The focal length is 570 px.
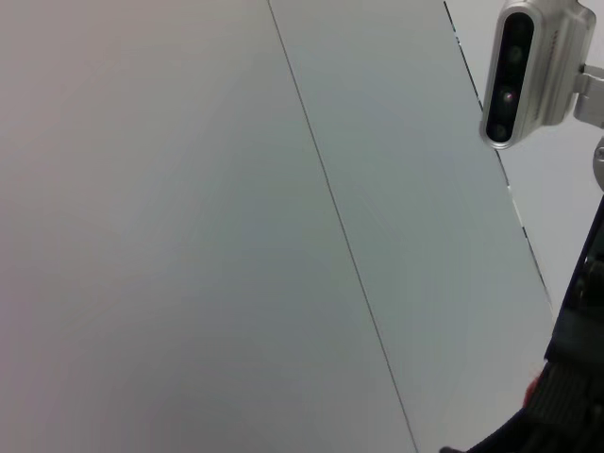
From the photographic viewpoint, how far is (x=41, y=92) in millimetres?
400

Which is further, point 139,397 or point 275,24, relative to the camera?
point 275,24

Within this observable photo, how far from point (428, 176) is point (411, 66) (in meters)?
0.13

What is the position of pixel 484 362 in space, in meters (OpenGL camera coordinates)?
(0.214, -0.152, -0.657)

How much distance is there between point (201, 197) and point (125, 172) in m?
0.06

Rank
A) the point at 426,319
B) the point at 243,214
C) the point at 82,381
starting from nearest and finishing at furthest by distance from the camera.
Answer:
1. the point at 82,381
2. the point at 243,214
3. the point at 426,319

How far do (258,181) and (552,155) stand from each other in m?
0.39

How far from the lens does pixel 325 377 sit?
20.07 inches

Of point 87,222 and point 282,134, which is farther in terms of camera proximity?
point 282,134

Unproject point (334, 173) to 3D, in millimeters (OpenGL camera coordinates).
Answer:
(38, 54, -559)

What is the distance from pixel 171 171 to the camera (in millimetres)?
449

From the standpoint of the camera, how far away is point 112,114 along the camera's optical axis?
16.84 inches

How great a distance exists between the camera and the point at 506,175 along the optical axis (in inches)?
28.98

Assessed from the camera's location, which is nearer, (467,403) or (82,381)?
(82,381)

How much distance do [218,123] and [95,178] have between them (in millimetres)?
118

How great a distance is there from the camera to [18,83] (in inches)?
15.41

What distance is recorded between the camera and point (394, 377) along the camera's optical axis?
0.56 metres

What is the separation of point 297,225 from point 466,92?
1.077 feet

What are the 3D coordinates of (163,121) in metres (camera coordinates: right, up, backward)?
(-0.103, 0.084, -0.452)

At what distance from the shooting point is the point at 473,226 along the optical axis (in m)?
0.69

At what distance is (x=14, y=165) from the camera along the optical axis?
0.38 m

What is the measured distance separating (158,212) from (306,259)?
0.15 metres

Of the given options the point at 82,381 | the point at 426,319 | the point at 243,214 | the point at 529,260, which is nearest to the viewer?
the point at 82,381
